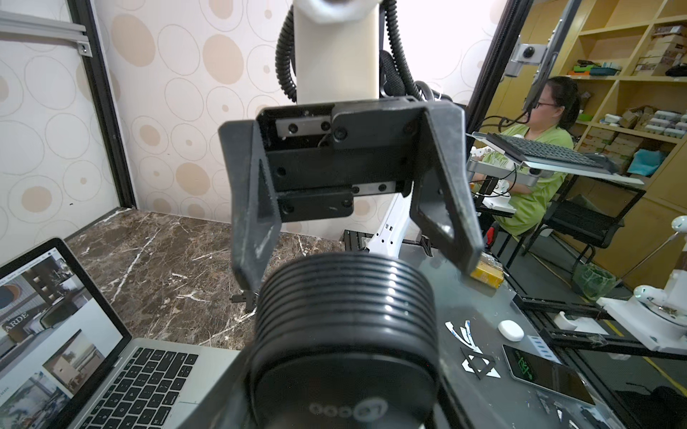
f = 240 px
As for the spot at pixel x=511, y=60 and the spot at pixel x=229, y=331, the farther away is the spot at pixel x=511, y=60.
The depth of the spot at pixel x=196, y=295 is twenty-one inches.
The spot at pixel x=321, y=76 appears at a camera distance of five inches.
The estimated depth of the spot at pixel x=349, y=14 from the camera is four inches.
